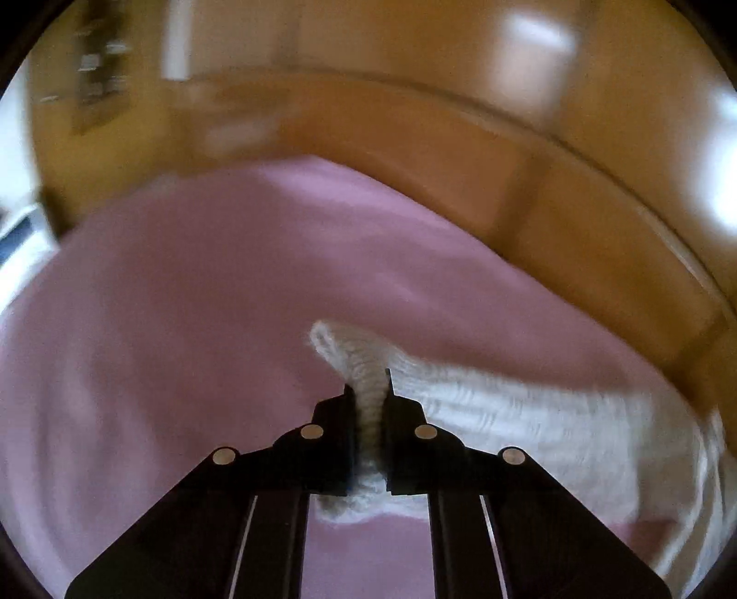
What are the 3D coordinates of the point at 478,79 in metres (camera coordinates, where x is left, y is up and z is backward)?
(-0.127, 0.259, -0.235)

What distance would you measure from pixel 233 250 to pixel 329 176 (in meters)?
0.174

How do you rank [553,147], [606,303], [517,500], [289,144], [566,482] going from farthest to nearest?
[289,144]
[606,303]
[553,147]
[566,482]
[517,500]

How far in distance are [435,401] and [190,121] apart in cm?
69.8

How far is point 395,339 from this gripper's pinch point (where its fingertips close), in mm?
83

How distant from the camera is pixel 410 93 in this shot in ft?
0.947

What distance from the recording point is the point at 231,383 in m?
0.163

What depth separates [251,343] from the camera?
0.185 meters

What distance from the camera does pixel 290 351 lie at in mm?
190

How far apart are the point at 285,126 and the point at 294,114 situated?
0.032m

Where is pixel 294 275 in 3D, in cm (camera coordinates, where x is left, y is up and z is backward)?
(6.4, 2.2, -23.3)

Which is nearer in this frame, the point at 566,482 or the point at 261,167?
the point at 566,482

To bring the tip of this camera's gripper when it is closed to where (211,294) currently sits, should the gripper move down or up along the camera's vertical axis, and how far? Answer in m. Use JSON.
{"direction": "up", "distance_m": 0.041}

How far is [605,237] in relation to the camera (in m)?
0.261

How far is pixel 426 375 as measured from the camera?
181 mm

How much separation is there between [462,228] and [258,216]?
26.8cm

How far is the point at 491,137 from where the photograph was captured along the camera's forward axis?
27.7 centimetres

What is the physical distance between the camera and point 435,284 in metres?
0.259

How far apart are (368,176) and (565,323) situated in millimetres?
314

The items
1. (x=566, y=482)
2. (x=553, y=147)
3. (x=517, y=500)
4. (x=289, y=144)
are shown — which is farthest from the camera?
(x=289, y=144)

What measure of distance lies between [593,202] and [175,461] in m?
0.464

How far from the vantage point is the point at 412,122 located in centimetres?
31.6

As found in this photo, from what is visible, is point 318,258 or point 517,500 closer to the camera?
point 517,500

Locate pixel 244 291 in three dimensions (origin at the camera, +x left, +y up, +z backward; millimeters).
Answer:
(100, 9, -211)

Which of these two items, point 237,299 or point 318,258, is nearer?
point 237,299

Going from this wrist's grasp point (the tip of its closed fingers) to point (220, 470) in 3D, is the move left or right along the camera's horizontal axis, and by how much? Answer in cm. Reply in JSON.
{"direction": "left", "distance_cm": 3.9}

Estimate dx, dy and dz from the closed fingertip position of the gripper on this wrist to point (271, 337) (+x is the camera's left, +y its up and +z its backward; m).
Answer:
(0.070, 0.010, -0.062)
